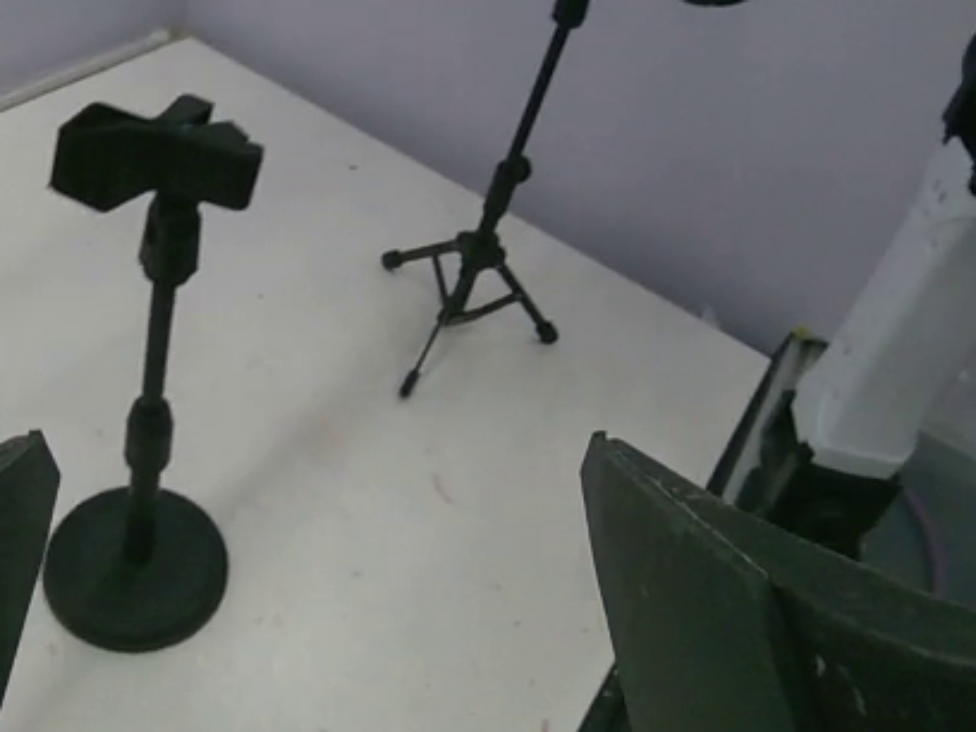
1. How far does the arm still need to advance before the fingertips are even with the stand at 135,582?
16.3 centimetres.
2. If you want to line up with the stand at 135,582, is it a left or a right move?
Left.
